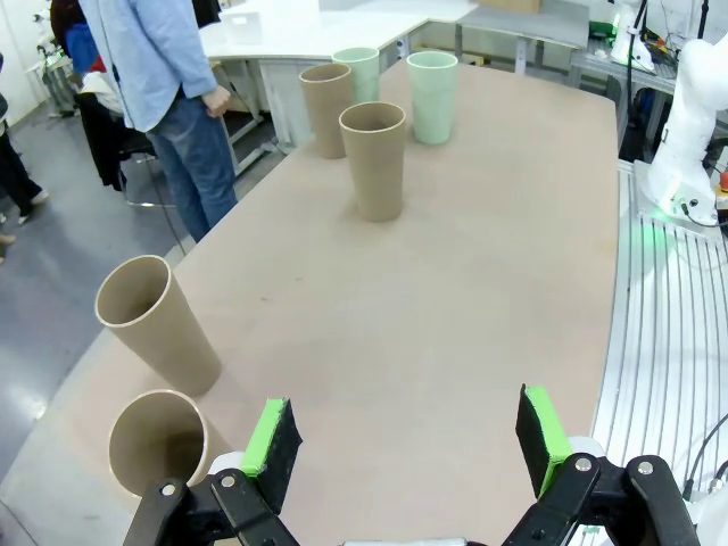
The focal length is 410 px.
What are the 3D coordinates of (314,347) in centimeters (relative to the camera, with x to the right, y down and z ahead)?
(-6.0, 7.9, 48.4)

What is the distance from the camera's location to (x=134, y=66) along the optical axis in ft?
2.975

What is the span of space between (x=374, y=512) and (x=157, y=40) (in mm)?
1147

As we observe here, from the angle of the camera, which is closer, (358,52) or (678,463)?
(678,463)

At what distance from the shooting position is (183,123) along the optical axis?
3.642 ft

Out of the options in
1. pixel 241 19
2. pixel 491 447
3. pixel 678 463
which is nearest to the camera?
pixel 491 447

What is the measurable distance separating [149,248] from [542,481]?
7.375 ft

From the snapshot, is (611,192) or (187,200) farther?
(187,200)

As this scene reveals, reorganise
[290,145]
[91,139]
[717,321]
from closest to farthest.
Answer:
[717,321]
[91,139]
[290,145]

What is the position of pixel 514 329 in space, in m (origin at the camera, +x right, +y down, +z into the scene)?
(0.181, 0.059, 0.475)

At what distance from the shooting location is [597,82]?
7.086 feet

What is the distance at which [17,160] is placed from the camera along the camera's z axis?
7.248ft

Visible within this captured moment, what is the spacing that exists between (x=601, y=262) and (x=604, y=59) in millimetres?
1586

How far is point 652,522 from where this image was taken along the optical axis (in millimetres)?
60

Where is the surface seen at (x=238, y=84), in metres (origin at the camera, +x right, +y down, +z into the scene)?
(-0.893, -1.381, 2.600)

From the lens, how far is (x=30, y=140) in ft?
11.577

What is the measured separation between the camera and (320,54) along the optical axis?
1176mm

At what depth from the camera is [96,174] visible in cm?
261.1

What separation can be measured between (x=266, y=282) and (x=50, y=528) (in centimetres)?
45.3

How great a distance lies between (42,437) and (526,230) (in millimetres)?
760

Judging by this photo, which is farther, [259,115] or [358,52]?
[259,115]

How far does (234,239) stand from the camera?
621 millimetres

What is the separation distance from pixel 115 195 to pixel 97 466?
2.524m
